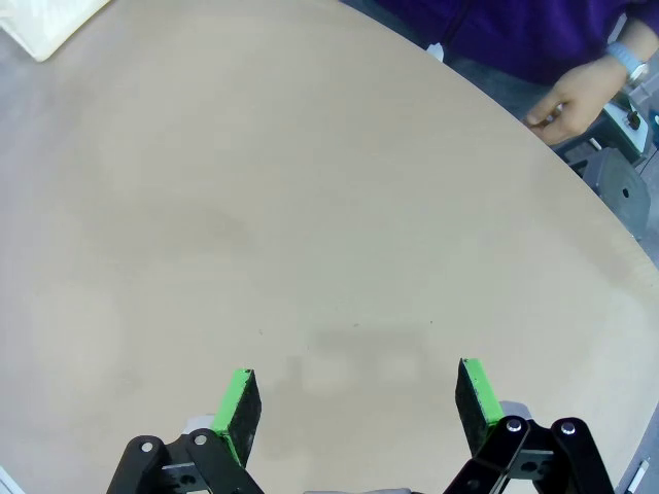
Input: depth from camera for point (401, 261)
Output: approximately 25.0cm
Input: From this vantage point, how far off is point (418, 279)?
Output: approximately 24.8cm
Input: For this image, determine the depth of point (373, 253).
Output: approximately 25.0cm
Input: How far from the camera would you say point (632, 316) is?
Output: approximately 24.1cm
Input: What distance is point (129, 41) from the camera at?
Output: approximately 26.0cm
Input: Point (576, 226) is less than 11cm from camera, true?
Output: no
Input: Tell me how far into the scene point (471, 243) sits, measured from the camera.
Output: approximately 25.2cm
